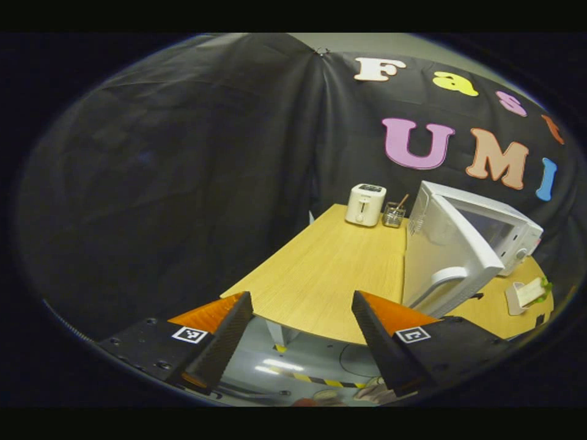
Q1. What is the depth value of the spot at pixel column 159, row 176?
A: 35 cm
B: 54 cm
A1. A

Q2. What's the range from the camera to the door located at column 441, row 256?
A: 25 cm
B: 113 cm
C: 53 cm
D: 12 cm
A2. A

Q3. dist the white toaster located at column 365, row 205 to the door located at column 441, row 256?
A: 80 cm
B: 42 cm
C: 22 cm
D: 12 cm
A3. B

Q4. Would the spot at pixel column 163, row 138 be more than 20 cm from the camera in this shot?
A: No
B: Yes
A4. B

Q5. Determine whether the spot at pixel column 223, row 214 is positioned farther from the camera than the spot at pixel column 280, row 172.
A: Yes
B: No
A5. B

